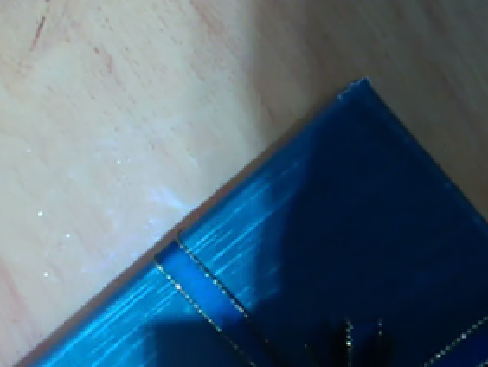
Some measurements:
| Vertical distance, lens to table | 247 mm |
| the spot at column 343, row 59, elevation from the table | 0 mm |
